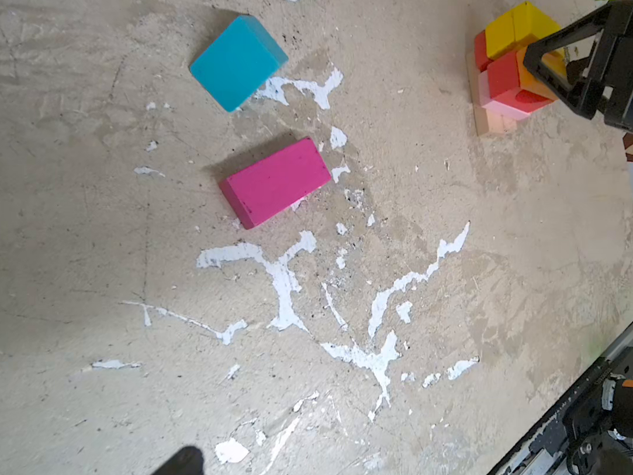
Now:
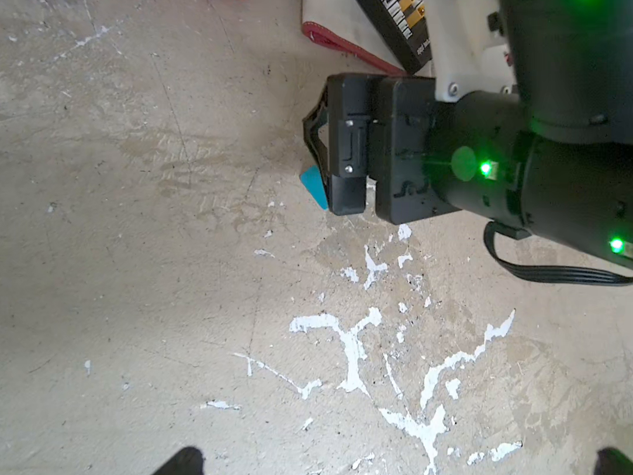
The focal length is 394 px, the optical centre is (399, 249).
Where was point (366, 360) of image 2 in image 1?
[301, 291]
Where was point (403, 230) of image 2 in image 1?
[336, 136]
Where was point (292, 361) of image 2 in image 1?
[205, 303]
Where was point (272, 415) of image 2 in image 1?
[185, 368]
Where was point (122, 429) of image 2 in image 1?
out of view
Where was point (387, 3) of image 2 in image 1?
out of view
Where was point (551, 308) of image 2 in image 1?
[508, 218]
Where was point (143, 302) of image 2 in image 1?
out of view
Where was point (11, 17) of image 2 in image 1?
out of view
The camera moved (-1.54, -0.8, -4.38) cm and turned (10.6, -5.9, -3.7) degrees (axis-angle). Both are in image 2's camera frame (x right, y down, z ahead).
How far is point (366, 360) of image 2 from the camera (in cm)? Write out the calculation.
In image 1: (301, 291)
Lens distortion: small, but non-square pixels can throw off triangulation
Depth by eye ~ 28.7 cm
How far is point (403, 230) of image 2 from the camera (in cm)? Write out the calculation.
In image 1: (336, 136)
Lens distortion: small, but non-square pixels can throw off triangulation
Depth by eye ~ 33.0 cm
